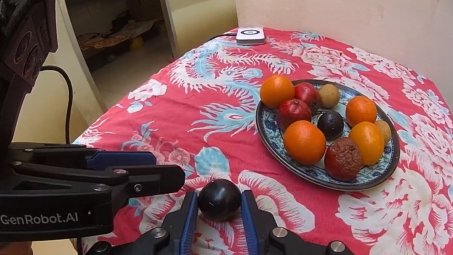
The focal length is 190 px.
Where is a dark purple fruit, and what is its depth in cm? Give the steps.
Pixel: (220, 196)
Endpoints: (201, 211), (238, 188)
Apparent size = √((238 - 201)² + (211 - 188)²) = 44 px
Real size ≈ 2.8 cm
Distance = focal length · real size / apparent size = 190 · 2.8 / 44 = 12.1 cm
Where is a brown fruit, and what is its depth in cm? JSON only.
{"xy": [343, 156], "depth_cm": 11.3}
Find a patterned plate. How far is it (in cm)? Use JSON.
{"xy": [371, 176], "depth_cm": 11.8}
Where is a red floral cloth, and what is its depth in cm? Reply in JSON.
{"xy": [192, 114], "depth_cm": 21.2}
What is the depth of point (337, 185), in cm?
11.5
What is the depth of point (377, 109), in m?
0.16
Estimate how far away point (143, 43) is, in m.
2.47
